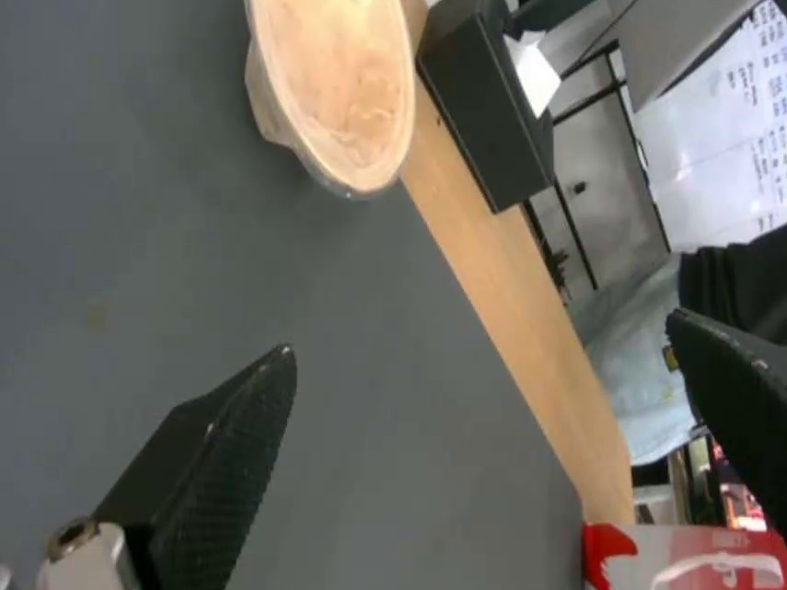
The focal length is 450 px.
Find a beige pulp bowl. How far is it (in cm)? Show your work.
Position in the image: (331, 76)
Endpoints: (245, 82), (417, 76)
Apparent size = sqrt((417 - 245)^2 + (82 - 76)^2) = 172 px
True size ≈ 13.7 cm
Depth = focal length * true size / apparent size = 450 * 13.7 / 172 = 35.8 cm
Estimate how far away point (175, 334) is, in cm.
23.6
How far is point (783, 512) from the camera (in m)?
0.086
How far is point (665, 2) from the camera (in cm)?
146.5
